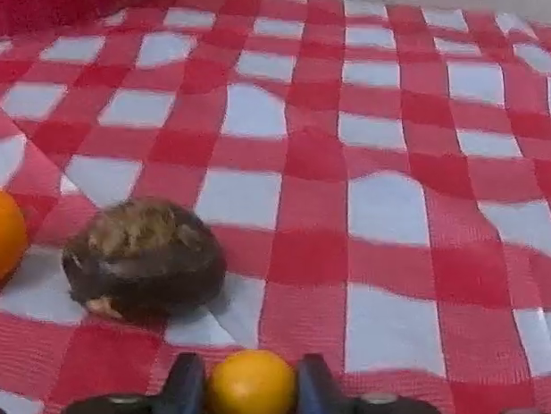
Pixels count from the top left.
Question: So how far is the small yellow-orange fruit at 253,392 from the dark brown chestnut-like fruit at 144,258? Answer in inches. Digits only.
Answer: 2.2

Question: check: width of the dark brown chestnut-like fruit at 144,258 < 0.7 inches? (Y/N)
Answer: N

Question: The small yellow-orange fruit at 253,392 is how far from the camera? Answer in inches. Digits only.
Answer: 5.5

